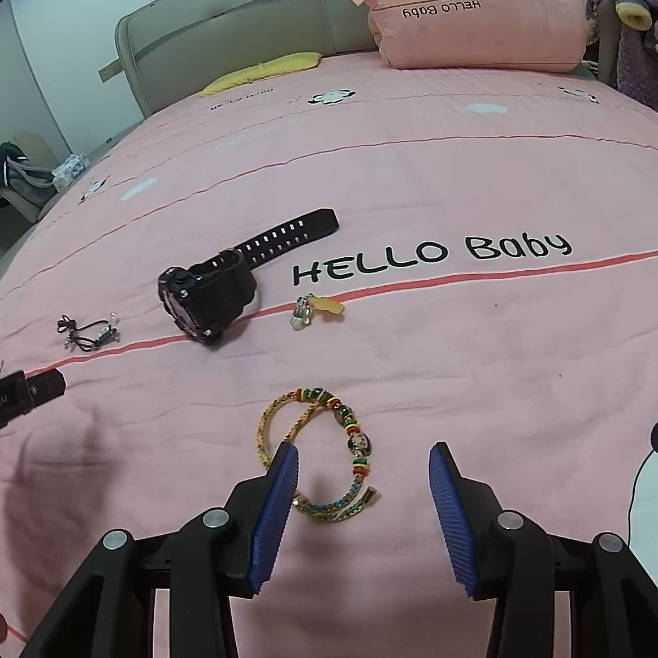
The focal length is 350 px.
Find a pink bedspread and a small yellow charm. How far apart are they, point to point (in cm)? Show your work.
Pink bedspread: pixel (554, 277), depth ≈ 19.3 cm
Small yellow charm: pixel (319, 302), depth ≈ 19.6 cm
Offset in the image plane ≈ 14.9 cm
Depth offset = 19.6 − 19.3 = 0.3 cm
Straight-line distance = √(offset in the image plane² + depth offset²) = √(14.9² + 0.3²) = 14.9 cm
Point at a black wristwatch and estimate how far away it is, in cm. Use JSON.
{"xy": [206, 297], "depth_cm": 18.3}
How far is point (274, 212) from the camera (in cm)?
27.9
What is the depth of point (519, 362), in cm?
16.4
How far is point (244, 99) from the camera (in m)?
0.711
